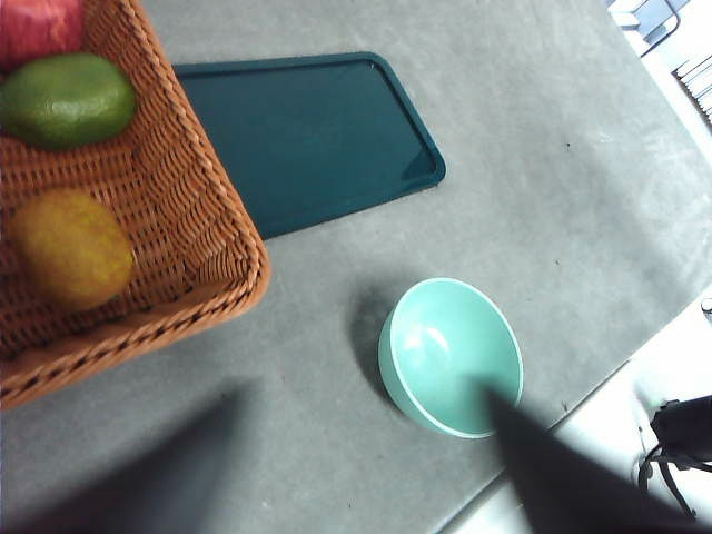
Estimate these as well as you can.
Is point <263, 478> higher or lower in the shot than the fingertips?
lower

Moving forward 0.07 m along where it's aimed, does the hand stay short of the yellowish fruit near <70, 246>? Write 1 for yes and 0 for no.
1

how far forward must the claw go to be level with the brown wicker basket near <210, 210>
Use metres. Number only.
0.22

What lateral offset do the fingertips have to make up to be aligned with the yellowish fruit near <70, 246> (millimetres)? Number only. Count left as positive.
161

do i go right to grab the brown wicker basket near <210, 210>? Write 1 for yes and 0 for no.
0

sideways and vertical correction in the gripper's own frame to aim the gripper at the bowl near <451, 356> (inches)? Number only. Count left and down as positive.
[-3, 6]

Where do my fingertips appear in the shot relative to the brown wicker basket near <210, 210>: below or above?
below

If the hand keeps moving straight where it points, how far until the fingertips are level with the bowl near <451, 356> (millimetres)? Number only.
269

